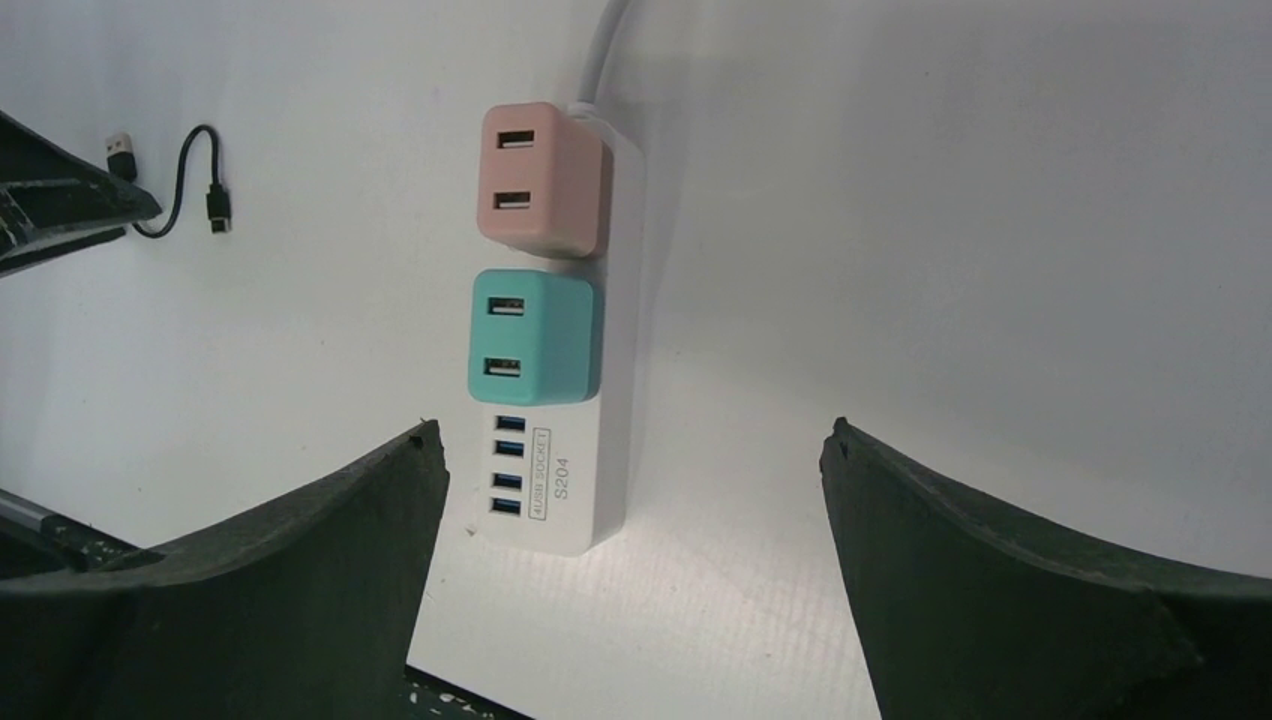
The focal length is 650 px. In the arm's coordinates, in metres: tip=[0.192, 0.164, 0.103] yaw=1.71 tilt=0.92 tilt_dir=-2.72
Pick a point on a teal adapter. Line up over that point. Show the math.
Teal adapter: at (536, 329)
Spot straight below the gripper: (727, 400)
Offset right in the image ≈ -0.040 m
Offset up in the image ≈ 0.025 m
Image right, in the arm's axes = (cos(yaw), sin(yaw)) = (cos(1.71), sin(1.71)) = (-0.139, 0.990)
Image up, in the arm's axes = (-sin(yaw), cos(yaw)) = (-0.990, -0.139)
Move = offset right × image right + offset up × image up = -0.040 × (-0.139, 0.990) + 0.025 × (-0.990, -0.139) = (-0.019, -0.043) m
Goal = tip + move = (0.192, 0.164) + (-0.019, -0.043) = (0.173, 0.121) m
Distance to move = √((-0.019)² + (-0.043)²) = 0.047 m
Already lined up (within 0.02 m)? 0.047 ≥ 0.02, so no
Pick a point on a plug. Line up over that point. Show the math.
Plug: at (545, 156)
Spot straight below the gripper: (727, 400)
Offset right in the image ≈ -0.038 m
Offset up in the image ≈ 0.074 m
Image right, in the arm's axes = (cos(yaw), sin(yaw)) = (cos(1.71), sin(1.71)) = (-0.139, 0.990)
Image up, in the arm's axes = (-sin(yaw), cos(yaw)) = (-0.990, -0.139)
Move = offset right × image right + offset up × image up = -0.038 × (-0.139, 0.990) + 0.074 × (-0.990, -0.139) = (-0.068, -0.048) m
Goal = tip + move = (0.192, 0.164) + (-0.068, -0.048) = (0.124, 0.116) m
Distance to move = √((-0.068)² + (-0.048)²) = 0.083 m
Already lined up (within 0.02 m)? 0.083 ≥ 0.02, so no
